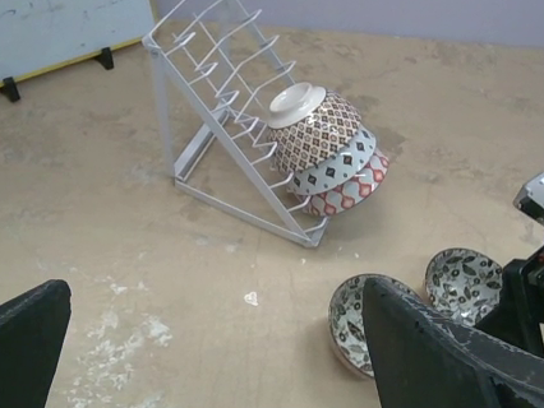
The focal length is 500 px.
the spot at pixel column 422, row 337 camera range (cm) = 10.3
distant one of the spot at pixel column 331, row 230, the spot at pixel column 410, row 347 = spot at pixel column 331, row 230
the spot at pixel column 289, row 247 depth value (cm) = 61.6
camera-to-table at pixel column 83, row 228 distance (cm) = 56.7
